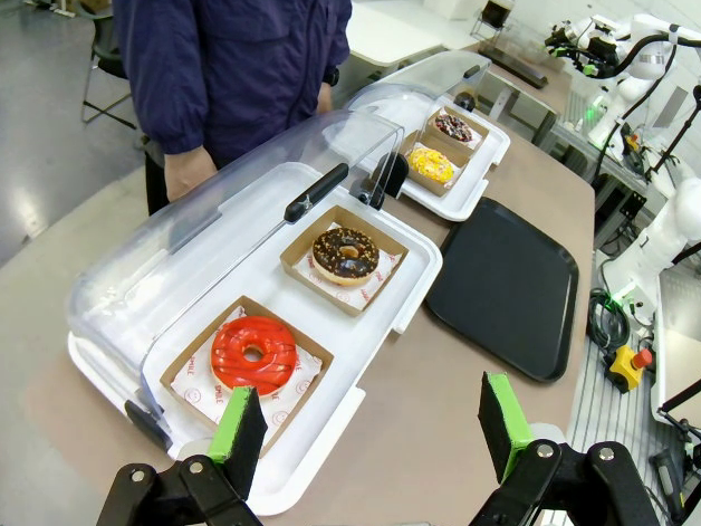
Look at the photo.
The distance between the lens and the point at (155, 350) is 409 millimetres.
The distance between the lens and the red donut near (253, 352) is 431 millimetres.
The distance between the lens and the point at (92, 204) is 1546 millimetres.
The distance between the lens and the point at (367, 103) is 631 millimetres.
